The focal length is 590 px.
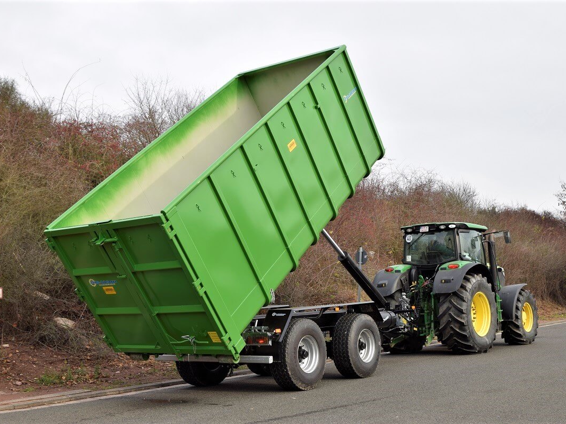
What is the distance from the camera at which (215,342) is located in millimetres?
6536

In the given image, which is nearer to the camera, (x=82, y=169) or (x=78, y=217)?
(x=78, y=217)

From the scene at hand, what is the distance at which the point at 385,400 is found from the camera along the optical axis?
22.4ft

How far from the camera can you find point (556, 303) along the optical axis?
27875 millimetres

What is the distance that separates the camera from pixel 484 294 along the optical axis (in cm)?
1135

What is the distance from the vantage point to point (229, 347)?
6434mm

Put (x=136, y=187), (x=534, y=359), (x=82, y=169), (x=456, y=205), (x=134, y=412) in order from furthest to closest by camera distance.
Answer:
(x=456, y=205)
(x=82, y=169)
(x=534, y=359)
(x=136, y=187)
(x=134, y=412)

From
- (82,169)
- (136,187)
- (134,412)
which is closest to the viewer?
(134,412)

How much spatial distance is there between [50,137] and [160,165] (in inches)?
281

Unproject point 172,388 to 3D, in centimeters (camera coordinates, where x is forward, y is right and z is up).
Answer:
(828, -154, -247)

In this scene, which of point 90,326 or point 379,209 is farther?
point 379,209

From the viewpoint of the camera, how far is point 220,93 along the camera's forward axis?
30.4 feet

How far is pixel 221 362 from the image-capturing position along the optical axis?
6709 millimetres

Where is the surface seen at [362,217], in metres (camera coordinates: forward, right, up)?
(20.74, 2.76, -0.19)

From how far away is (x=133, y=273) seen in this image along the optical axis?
21.5ft

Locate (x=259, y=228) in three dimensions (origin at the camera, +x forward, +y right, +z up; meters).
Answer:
(6.95, -0.28, -0.20)

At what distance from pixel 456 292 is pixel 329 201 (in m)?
3.97

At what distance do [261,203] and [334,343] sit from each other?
8.21ft

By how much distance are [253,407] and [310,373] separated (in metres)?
1.16

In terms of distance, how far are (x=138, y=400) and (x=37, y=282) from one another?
11.8ft

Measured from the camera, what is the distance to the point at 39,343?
956cm

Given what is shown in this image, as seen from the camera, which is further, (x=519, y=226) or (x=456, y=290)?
(x=519, y=226)

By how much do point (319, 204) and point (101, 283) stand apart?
2941mm
